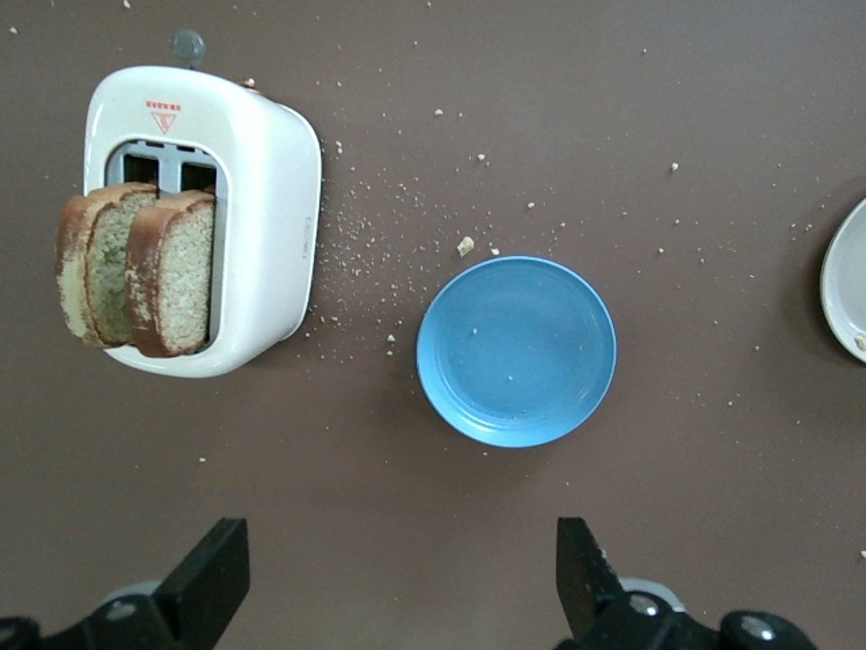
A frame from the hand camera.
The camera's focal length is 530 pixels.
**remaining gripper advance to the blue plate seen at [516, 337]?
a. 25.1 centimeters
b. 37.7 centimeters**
b

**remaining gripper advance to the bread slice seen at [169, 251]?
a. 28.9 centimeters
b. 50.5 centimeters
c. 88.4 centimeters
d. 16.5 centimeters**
d

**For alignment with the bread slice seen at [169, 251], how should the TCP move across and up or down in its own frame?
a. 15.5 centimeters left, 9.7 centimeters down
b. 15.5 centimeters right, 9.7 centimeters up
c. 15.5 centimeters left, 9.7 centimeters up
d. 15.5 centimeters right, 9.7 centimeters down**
c

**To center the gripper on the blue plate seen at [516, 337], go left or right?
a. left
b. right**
b

